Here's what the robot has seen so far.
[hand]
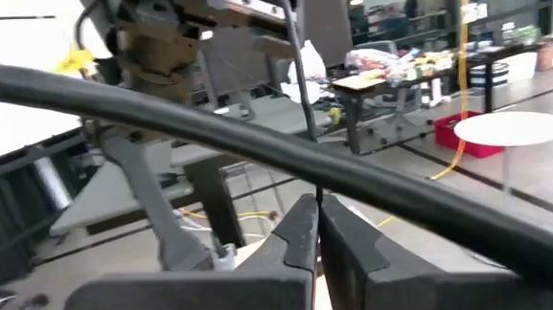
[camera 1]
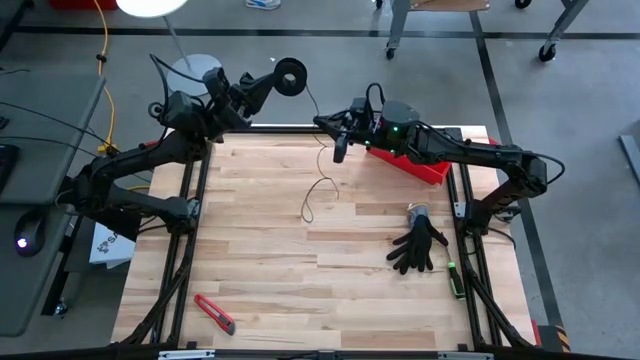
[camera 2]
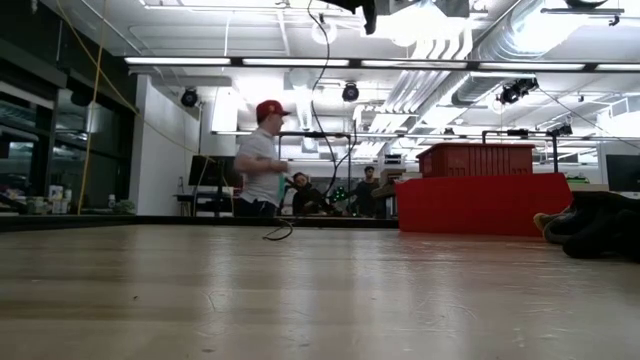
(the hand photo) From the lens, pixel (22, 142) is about 7.7 feet away.
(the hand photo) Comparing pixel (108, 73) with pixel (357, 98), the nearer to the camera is pixel (108, 73).
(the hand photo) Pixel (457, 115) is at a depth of 9.3 feet.
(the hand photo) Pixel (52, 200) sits 8.8 feet from the camera.
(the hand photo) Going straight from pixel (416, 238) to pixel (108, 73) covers 6.0 feet.
